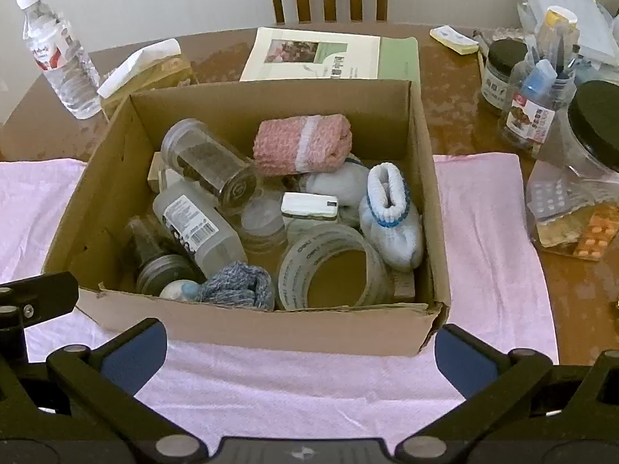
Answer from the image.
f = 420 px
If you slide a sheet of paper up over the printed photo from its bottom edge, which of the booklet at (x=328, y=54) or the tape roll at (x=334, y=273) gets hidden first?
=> the tape roll
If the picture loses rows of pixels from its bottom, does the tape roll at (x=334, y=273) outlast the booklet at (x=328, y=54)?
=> no
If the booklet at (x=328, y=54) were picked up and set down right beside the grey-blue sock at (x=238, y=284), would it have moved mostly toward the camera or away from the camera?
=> toward the camera
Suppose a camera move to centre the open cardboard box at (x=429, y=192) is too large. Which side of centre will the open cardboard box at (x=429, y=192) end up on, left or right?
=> left
